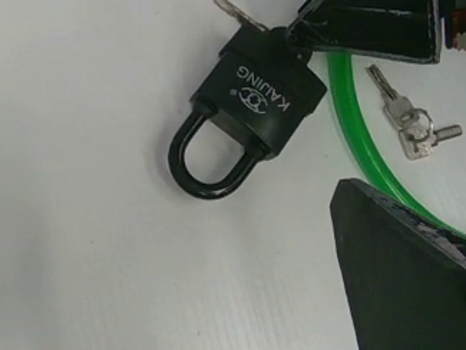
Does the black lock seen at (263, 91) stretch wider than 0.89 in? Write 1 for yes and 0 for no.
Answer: 1
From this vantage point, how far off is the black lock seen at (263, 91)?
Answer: Approximately 31.0 cm.
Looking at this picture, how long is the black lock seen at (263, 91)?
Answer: It comes to about 9.2 cm.
